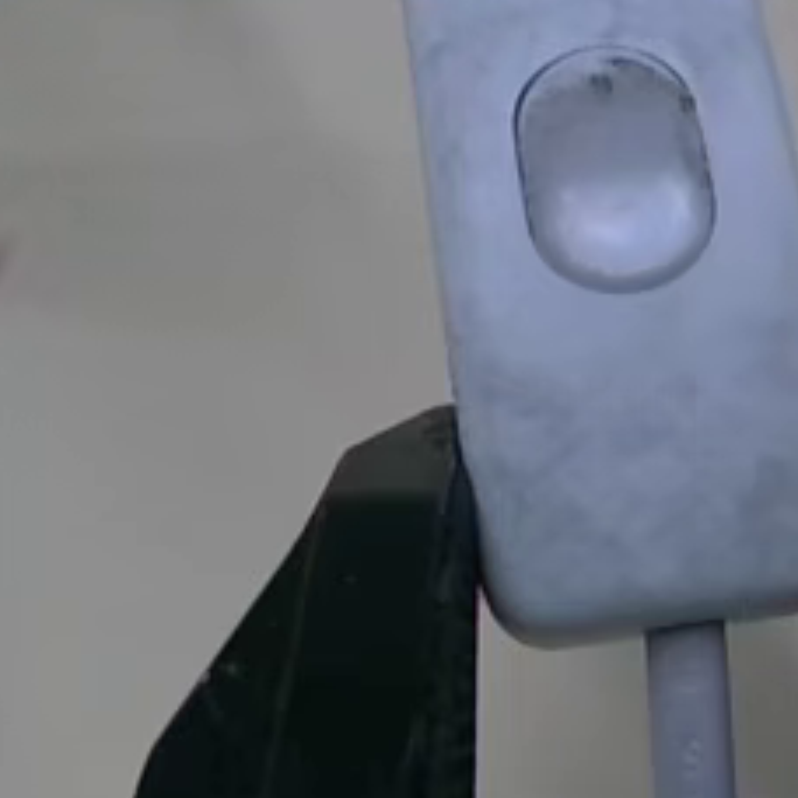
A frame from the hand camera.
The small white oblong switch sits nine centimetres from the camera.
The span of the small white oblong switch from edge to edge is one centimetre.
